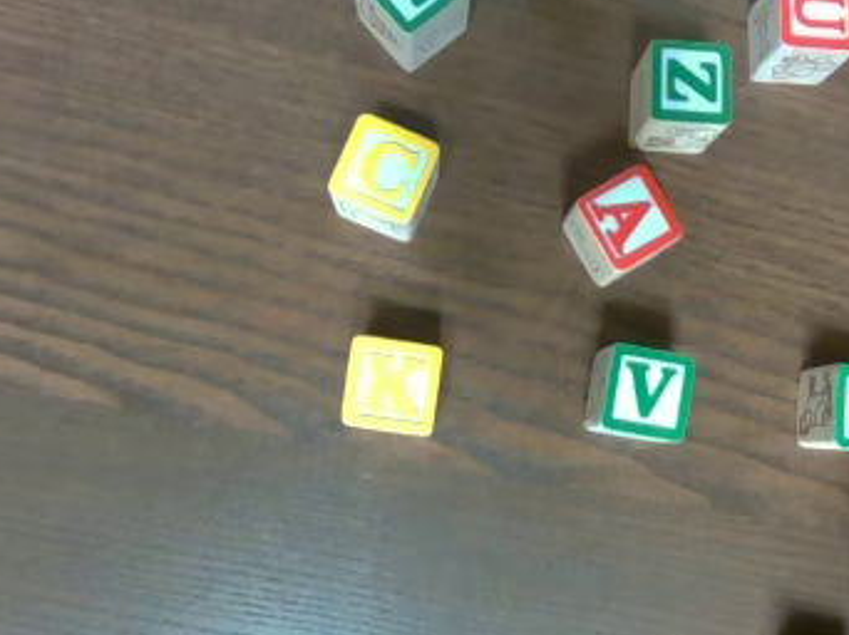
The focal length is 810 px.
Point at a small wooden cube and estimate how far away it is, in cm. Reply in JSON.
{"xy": [683, 100], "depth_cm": 28.3}
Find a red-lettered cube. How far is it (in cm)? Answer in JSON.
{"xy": [624, 229], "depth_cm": 27.8}
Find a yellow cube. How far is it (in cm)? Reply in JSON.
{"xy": [393, 373], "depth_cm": 26.7}
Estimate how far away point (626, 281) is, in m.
0.309
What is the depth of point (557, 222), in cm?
30.6
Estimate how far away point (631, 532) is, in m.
0.305
